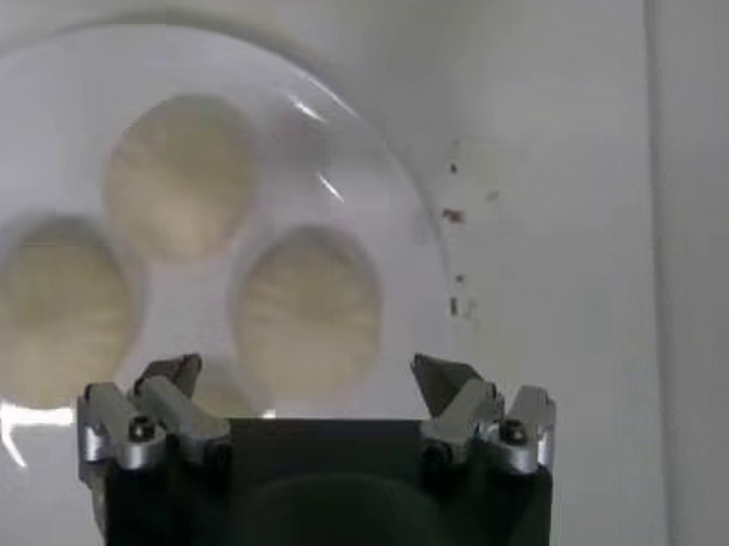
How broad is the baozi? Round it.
3 inches.
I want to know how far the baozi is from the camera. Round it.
13 inches.
